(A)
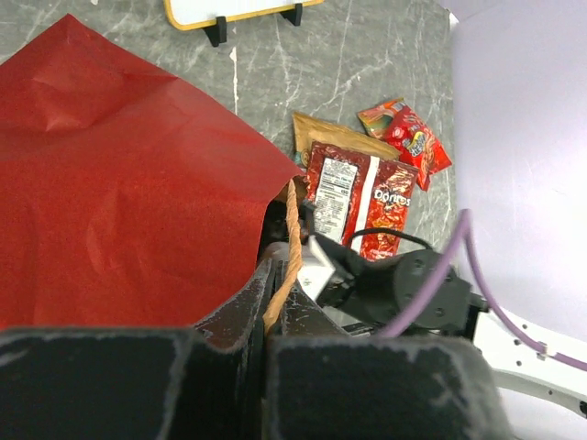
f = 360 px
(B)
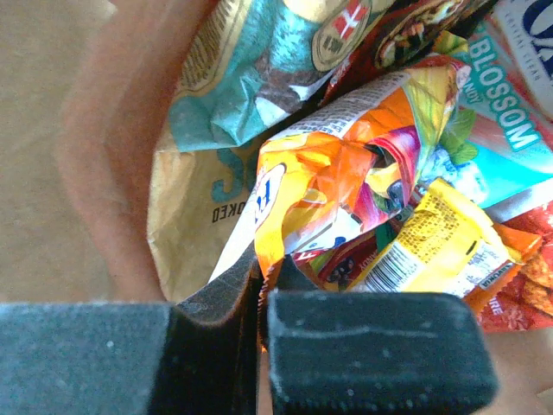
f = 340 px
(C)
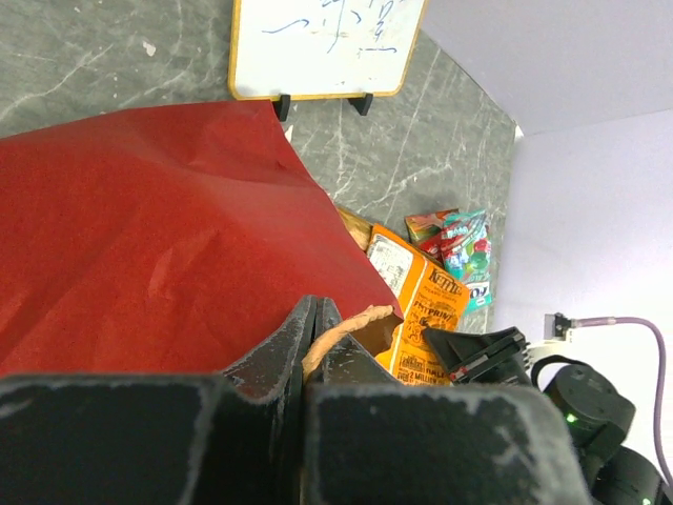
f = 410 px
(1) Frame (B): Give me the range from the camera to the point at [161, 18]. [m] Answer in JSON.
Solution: {"result_m": 0.145}
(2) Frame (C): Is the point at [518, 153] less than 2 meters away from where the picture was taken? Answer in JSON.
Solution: {"result": true}
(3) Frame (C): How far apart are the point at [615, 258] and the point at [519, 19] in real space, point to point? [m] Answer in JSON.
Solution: {"result_m": 0.480}
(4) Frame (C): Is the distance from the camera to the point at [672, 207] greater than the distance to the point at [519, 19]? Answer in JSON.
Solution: {"result": true}
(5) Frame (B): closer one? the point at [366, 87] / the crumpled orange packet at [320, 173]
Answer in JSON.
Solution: {"result": "crumpled orange packet at [320, 173]"}
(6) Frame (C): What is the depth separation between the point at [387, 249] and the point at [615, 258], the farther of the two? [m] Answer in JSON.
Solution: {"result_m": 0.219}
